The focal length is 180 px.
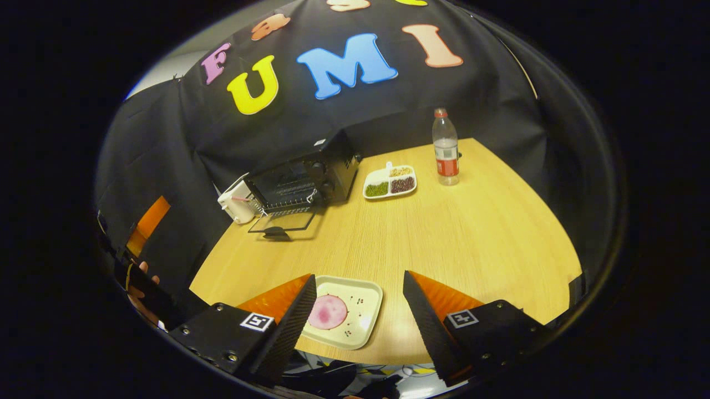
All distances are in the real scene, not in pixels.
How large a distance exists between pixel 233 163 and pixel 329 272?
0.925 m

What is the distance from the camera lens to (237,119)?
0.648 meters

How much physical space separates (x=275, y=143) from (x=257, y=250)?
56.1 cm

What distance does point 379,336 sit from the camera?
18.9 centimetres

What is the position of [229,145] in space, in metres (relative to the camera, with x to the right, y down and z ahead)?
(-0.703, -0.367, 0.750)

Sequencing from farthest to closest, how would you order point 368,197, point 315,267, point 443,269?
point 368,197, point 315,267, point 443,269

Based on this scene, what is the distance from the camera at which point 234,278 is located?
39.2cm

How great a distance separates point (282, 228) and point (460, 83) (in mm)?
839

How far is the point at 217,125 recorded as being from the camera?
0.665 m

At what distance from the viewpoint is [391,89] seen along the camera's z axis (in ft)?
1.686

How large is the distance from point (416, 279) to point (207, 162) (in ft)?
4.133

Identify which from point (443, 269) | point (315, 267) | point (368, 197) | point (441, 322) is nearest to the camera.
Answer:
point (441, 322)

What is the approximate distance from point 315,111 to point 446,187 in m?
0.576

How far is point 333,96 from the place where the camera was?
1.842 feet

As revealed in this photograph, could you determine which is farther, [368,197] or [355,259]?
[368,197]

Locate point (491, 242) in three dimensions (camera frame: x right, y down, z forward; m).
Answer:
(0.249, 0.081, 0.252)

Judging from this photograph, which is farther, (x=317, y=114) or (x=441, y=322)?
(x=317, y=114)

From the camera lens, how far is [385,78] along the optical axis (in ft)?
1.596

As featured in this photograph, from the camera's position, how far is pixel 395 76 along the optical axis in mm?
473

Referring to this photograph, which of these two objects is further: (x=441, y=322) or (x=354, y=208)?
(x=354, y=208)

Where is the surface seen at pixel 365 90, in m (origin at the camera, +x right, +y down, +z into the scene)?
(0.035, -0.476, 0.529)

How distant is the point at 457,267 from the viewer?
0.803 feet

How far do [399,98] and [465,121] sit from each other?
28.1 cm
